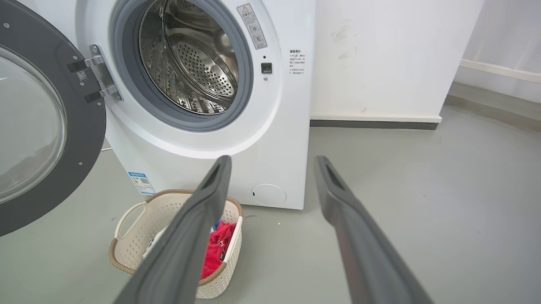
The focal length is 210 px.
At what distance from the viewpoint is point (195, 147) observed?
60.6 cm

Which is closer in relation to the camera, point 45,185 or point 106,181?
point 45,185

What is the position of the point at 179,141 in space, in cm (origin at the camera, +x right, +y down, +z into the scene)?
(-25.9, -2.6, 60.5)

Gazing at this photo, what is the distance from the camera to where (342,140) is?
103.8 centimetres

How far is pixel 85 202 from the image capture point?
31.86 inches

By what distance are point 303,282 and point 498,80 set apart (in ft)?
5.44

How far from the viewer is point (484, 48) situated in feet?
3.81

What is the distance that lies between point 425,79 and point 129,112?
117.7cm

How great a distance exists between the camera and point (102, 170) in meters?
0.97

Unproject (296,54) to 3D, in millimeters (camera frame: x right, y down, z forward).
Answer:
(54, -185, 397)

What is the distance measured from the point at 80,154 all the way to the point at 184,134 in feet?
0.79

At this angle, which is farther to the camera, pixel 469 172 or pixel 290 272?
pixel 469 172

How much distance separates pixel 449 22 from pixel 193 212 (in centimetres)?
116.7

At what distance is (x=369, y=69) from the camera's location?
0.94 m

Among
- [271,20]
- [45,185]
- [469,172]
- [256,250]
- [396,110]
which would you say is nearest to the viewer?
[271,20]

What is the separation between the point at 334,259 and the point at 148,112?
65.8cm

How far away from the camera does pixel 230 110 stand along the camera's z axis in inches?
20.25

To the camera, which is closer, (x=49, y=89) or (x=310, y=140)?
(x=49, y=89)

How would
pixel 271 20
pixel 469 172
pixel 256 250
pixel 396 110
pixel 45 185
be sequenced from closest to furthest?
1. pixel 271 20
2. pixel 45 185
3. pixel 256 250
4. pixel 469 172
5. pixel 396 110

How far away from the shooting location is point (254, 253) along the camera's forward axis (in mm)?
610

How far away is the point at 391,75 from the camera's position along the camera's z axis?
94.0cm

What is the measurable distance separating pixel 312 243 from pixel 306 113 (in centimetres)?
39.9

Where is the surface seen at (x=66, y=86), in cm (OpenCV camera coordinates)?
(-43.5, -13.9, 43.4)
